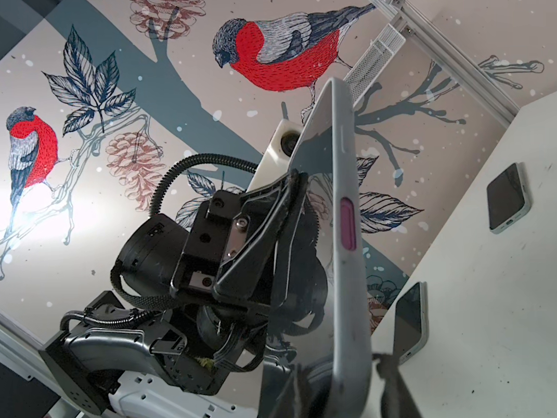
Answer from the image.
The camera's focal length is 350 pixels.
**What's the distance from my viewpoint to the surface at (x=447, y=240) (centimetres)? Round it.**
67 centimetres or so.

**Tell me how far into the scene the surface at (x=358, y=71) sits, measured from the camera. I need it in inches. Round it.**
The camera is 29 inches from the surface at (x=358, y=71).

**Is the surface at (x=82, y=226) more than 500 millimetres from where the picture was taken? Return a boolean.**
true

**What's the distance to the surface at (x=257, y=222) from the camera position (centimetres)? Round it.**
The depth is 23 centimetres.

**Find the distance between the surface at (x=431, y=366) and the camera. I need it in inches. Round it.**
19 inches from the camera.

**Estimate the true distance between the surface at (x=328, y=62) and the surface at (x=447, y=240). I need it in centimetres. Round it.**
Just about 47 centimetres.

